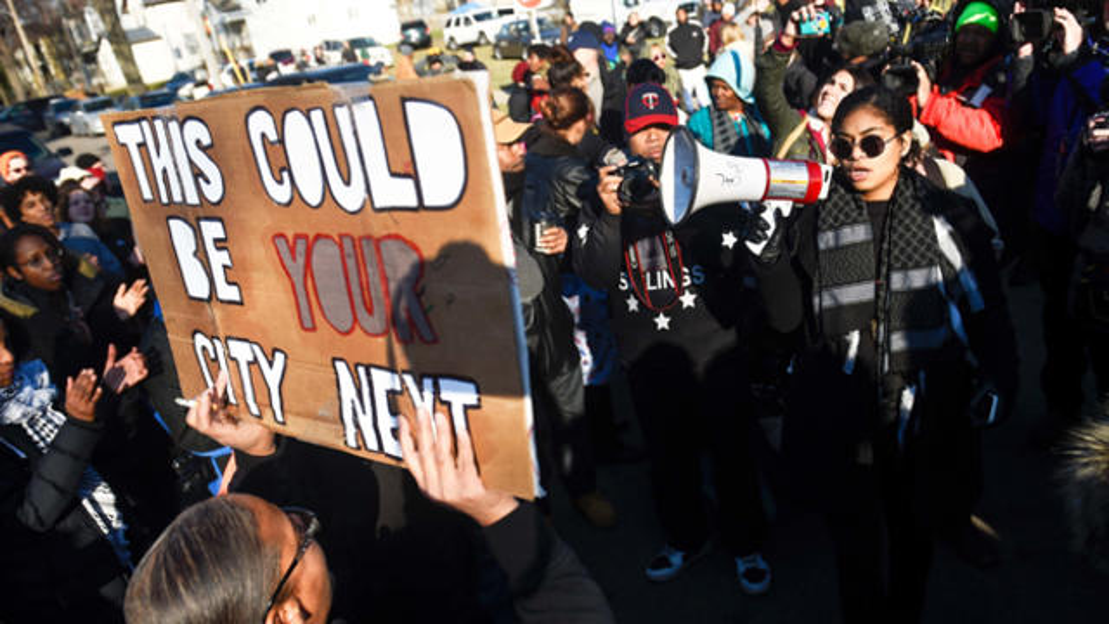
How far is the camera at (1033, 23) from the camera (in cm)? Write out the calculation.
Endpoints: (1009, 25), (1053, 25)
Real size ≈ 22.7 cm
Size in the image = 1053 - 1009 = 44 px
Focal length ≈ 680 px
Distance = focal length × real size / size in the image = 680 × 22.7 / 44 = 350.8 cm
